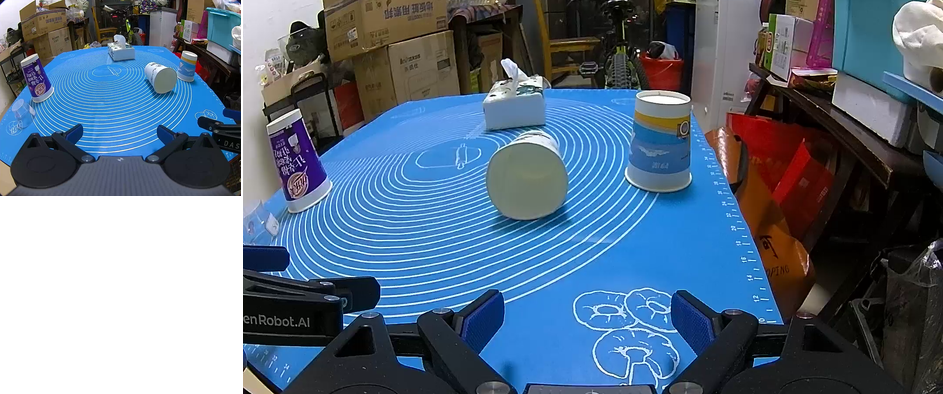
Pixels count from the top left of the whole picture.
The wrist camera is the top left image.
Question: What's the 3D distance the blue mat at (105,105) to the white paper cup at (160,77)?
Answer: Around 5.4 inches.

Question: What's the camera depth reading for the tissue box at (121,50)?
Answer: Around 16.1 inches.

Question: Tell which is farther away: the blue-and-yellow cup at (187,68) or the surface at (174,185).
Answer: The blue-and-yellow cup at (187,68).

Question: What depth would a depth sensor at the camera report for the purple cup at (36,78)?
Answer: Around 9.0 inches.

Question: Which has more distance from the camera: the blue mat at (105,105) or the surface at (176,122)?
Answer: The blue mat at (105,105).

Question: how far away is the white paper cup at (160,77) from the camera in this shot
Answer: Around 9.5 inches.

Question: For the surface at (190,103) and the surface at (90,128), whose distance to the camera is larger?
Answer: The surface at (190,103).

